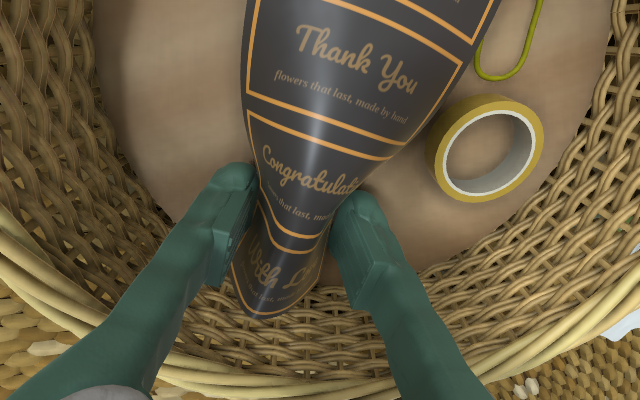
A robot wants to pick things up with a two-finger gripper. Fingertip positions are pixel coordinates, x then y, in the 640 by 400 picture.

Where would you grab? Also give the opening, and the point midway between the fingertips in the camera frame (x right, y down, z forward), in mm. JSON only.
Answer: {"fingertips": [[422, 203], [543, 78]], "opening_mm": 66, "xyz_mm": [66, -22, 140]}

